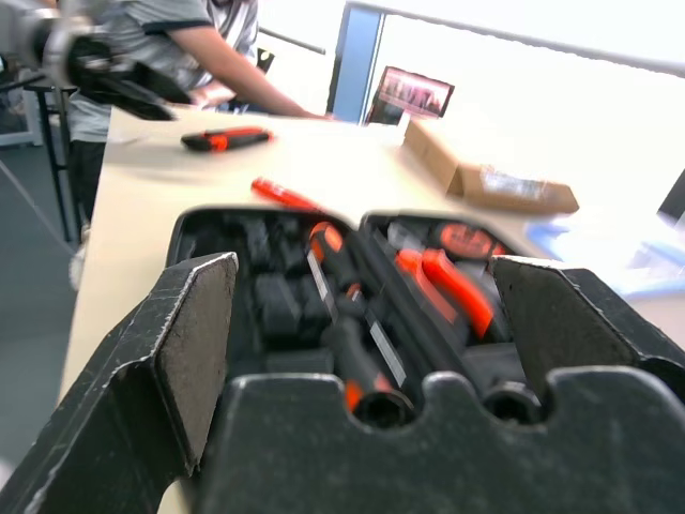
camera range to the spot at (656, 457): 42 mm
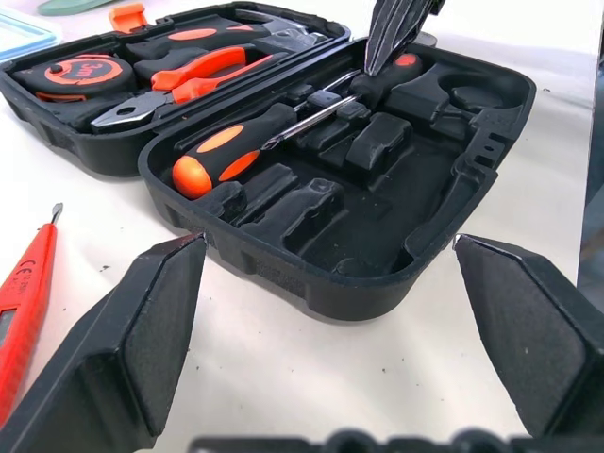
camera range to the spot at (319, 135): 215 mm
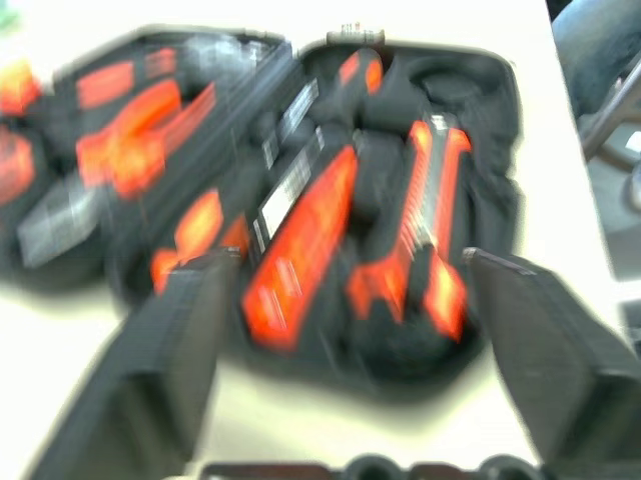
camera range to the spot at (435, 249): 155 mm
